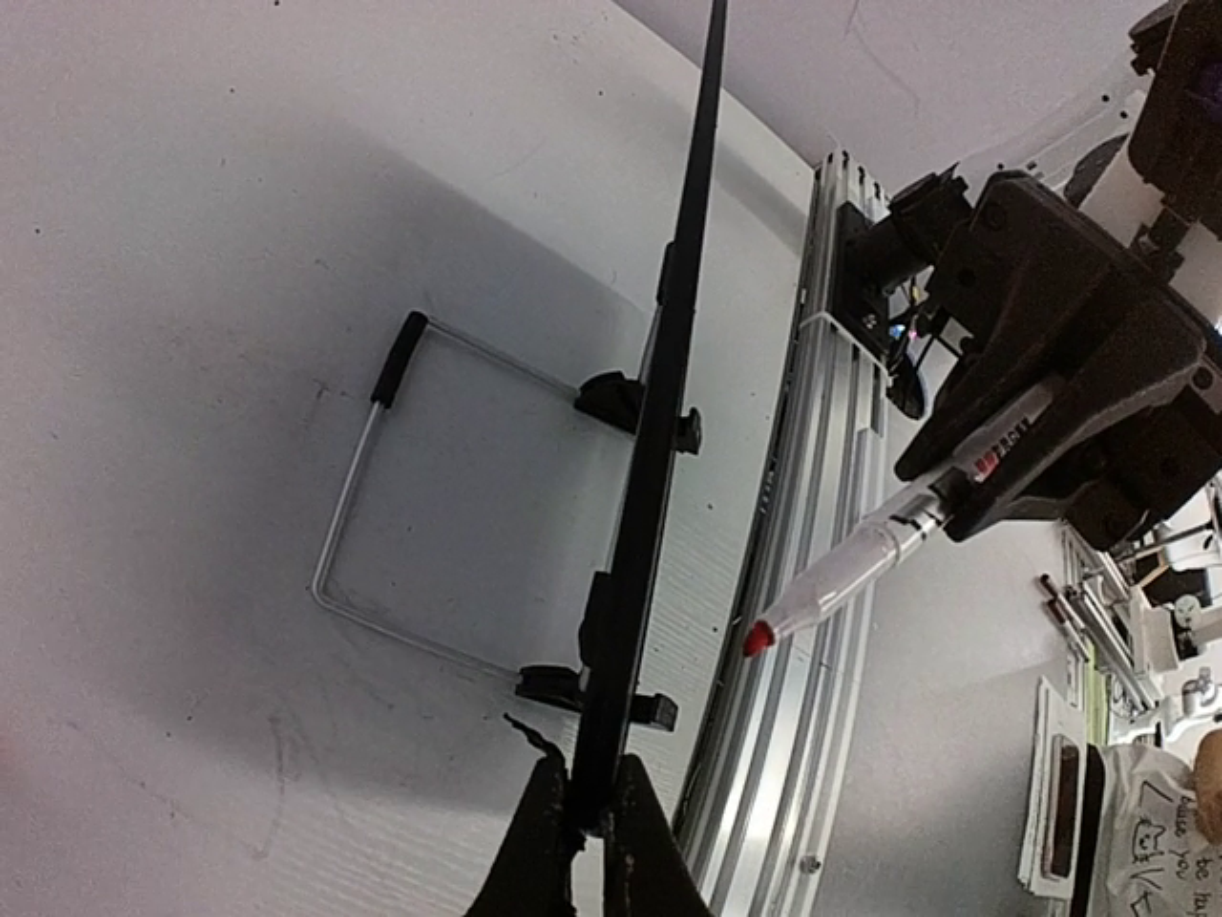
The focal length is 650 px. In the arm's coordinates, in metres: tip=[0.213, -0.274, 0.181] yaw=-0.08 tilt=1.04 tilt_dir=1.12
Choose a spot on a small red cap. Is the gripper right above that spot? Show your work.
Small red cap: pixel (760, 639)
Where the gripper would land: (362, 755)
Offset right in the image ≈ 0.012 m
Offset up in the image ≈ 0.020 m
Image right, in the arm's axes = (cos(yaw), sin(yaw)) = (cos(-0.08), sin(-0.08)) = (0.997, -0.080)
Image up, in the arm's axes = (-sin(yaw), cos(yaw)) = (0.080, 0.997)
Move = offset right · image right + offset up · image up = 0.012 · (0.997, -0.080) + 0.020 · (0.080, 0.997) = (0.014, 0.019) m
New position = tip + move = (0.213, -0.274) + (0.014, 0.019) = (0.227, -0.255) m
Length of the move = √(0.014² + 0.019²) = 0.024 m
Lined up (within 0.02 m)? 0.024 ≥ 0.02, so no
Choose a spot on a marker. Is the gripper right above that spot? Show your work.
Marker: pixel (888, 535)
Where the gripper would land: (362, 755)
Offset right in the image ≈ 0.034 m
Offset up in the image ≈ 0.036 m
Image right, in the arm's axes = (cos(yaw), sin(yaw)) = (cos(-0.08), sin(-0.08)) = (0.997, -0.080)
Image up, in the arm's axes = (-sin(yaw), cos(yaw)) = (0.080, 0.997)
Move = offset right · image right + offset up · image up = 0.034 · (0.997, -0.080) + 0.036 · (0.080, 0.997) = (0.037, 0.033) m
New position = tip + move = (0.213, -0.274) + (0.037, 0.033) = (0.250, -0.241) m
Length of the move = √(0.037² + 0.033²) = 0.050 m
Lined up (within 0.02 m)? 0.050 ≥ 0.02, so no
